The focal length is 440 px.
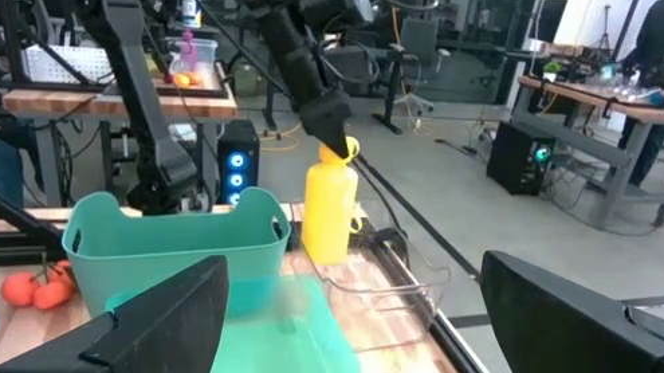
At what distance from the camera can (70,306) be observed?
564 mm

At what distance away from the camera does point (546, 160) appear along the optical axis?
350.8 cm

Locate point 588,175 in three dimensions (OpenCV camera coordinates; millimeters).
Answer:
(1973, -87, 3373)

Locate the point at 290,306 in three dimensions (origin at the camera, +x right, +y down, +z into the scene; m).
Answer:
(-0.058, 0.168, 0.601)

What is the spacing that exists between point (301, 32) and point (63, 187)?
1.522 metres

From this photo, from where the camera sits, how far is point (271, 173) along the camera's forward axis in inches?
133.06

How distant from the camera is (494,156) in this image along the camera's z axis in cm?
376.0

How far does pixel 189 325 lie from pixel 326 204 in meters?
0.516

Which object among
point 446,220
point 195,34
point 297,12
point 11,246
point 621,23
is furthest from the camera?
point 621,23

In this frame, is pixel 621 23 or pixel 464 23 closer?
pixel 621 23

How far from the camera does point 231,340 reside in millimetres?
547

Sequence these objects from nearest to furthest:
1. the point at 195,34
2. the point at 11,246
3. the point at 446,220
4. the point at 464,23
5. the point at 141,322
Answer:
the point at 141,322
the point at 11,246
the point at 195,34
the point at 446,220
the point at 464,23

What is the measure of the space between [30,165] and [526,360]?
2017 millimetres

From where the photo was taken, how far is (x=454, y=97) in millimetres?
5569

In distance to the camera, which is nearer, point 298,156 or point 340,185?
point 340,185

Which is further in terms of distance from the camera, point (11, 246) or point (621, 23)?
point (621, 23)

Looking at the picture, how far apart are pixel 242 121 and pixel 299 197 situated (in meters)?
0.668

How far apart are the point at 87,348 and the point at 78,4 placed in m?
0.661

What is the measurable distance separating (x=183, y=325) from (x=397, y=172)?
3.765 metres

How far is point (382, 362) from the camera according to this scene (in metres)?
0.543

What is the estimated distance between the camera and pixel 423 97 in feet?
18.149

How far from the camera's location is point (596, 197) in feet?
11.504

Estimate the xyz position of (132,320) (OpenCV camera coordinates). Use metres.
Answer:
(-0.032, 0.022, 0.068)
